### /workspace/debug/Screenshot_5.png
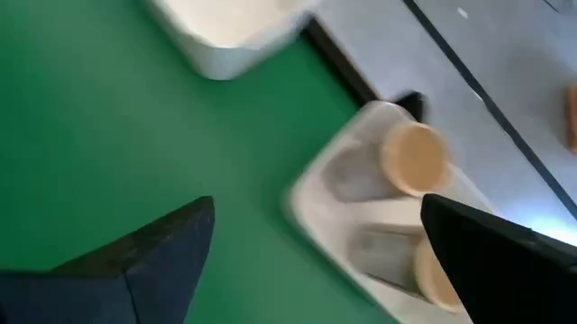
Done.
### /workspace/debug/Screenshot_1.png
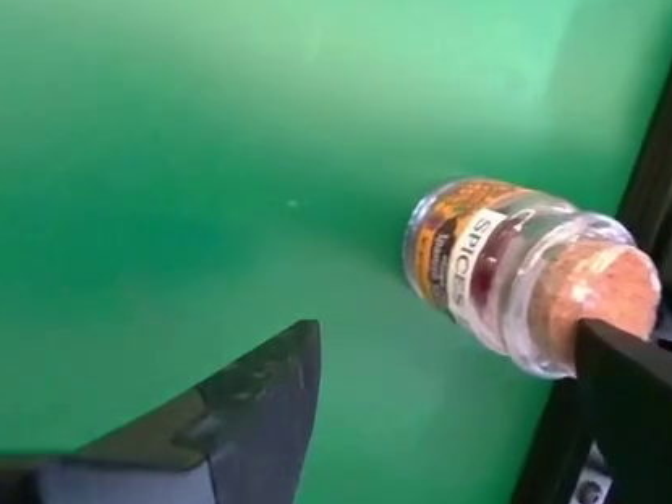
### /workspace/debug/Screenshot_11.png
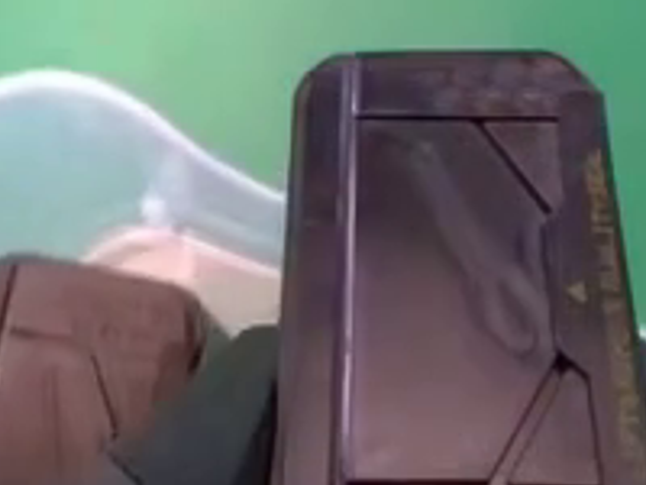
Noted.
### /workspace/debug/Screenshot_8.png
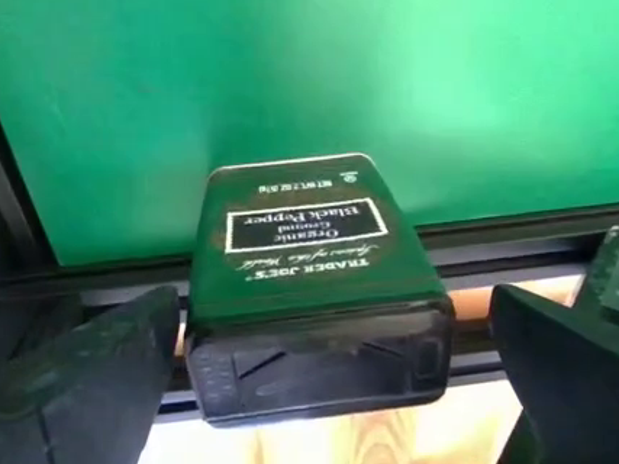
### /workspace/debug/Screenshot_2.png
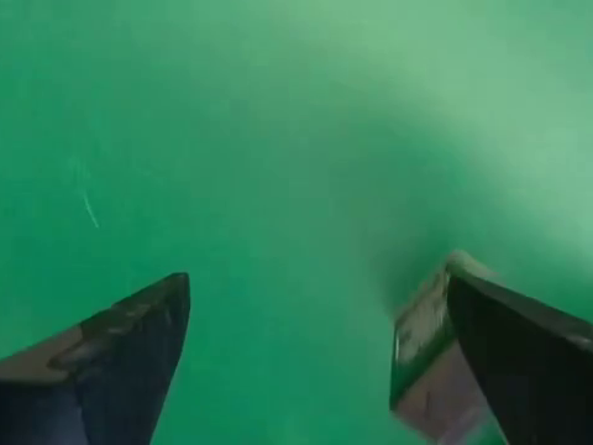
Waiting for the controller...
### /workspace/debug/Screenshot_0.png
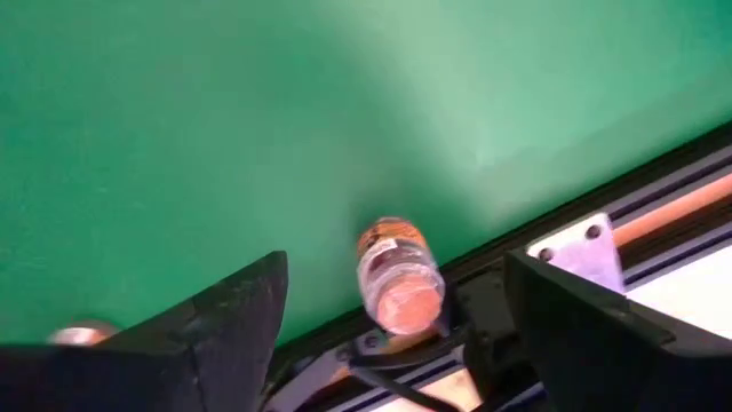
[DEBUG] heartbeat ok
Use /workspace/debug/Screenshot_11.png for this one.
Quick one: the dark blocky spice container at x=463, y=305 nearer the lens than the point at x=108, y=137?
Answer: yes
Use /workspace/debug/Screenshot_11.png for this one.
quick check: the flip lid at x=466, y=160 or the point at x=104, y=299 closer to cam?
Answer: the flip lid at x=466, y=160
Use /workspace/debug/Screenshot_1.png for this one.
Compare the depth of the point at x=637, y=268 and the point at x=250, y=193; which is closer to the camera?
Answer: the point at x=637, y=268
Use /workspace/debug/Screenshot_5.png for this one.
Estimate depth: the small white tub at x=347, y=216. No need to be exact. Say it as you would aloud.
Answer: thirteen inches
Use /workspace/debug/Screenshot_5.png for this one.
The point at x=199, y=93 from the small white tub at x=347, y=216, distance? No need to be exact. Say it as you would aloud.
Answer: eight inches
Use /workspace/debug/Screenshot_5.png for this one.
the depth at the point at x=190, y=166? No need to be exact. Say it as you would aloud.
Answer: eleven inches
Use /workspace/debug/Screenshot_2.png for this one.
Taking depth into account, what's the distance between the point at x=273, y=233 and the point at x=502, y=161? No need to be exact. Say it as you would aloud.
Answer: five inches
